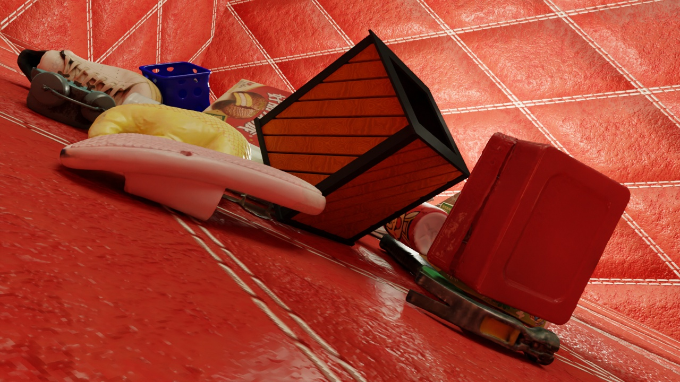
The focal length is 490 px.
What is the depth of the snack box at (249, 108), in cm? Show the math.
Endpoints: (285, 90), (251, 143)
Actual span: about 9.9 cm
Span in pixels = sqrt((285 - 251)^2 + (143 - 90)^2) = 63 px
Distance from the camera = focal length * actual span / span in pixels = 490 * 9.9 / 63 = 77.0 cm
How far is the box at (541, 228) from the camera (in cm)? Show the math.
Endpoints: (564, 153), (492, 299)
Actual span: about 16.4 cm
Span in pixels = sqrt((564 - 492)^2 + (299 - 153)^2) = 163 px
Distance from the camera = focal length * actual span / span in pixels = 490 * 16.4 / 163 = 49.3 cm
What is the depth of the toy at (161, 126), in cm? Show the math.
Endpoints: (92, 123), (250, 144)
Actual span: about 17.2 cm
Span in pixels = sqrt((250 - 92)^2 + (144 - 123)^2) = 159 px
Distance from the camera = focal length * actual span / span in pixels = 490 * 17.2 / 159 = 53.0 cm
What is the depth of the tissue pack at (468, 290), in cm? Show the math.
Endpoints: (441, 203), (542, 327)
Actual span: about 21.4 cm
Span in pixels = sqrt((542 - 441)^2 + (327 - 203)^2) = 160 px
Distance from the camera = focal length * actual span / span in pixels = 490 * 21.4 / 160 = 65.5 cm
